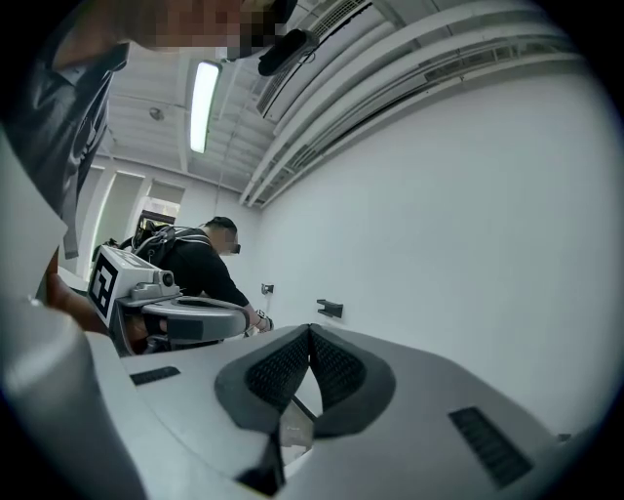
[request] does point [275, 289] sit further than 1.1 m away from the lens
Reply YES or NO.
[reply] YES
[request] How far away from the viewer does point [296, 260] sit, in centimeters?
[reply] 149.5 cm
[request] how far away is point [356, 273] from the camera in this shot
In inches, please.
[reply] 35.8 in
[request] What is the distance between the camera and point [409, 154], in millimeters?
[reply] 745 mm
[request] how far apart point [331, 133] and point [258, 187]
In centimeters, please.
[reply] 139.5 cm
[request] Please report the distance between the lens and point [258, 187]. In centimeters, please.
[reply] 215.0 cm
